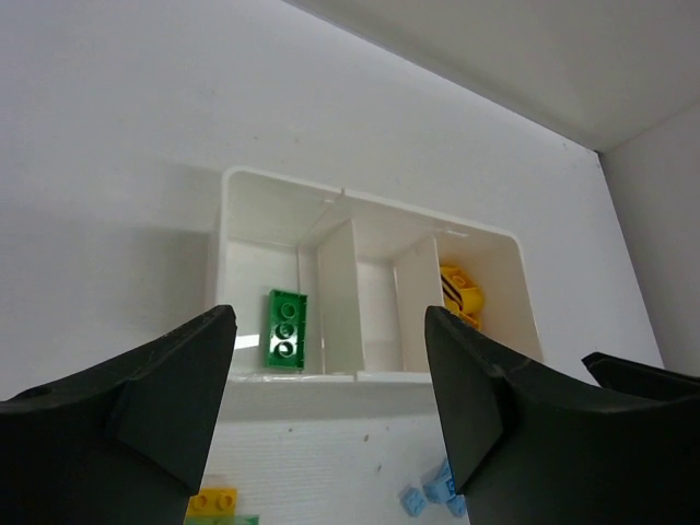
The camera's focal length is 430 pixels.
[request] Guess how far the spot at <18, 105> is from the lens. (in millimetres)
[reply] Depth: 314mm.
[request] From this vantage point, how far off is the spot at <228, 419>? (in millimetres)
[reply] Depth: 314mm.
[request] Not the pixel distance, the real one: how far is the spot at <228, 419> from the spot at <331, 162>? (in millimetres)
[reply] approx 273mm
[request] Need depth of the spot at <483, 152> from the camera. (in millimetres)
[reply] That's 613mm.
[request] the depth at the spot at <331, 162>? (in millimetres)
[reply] The camera is 454mm from the spot at <331, 162>.
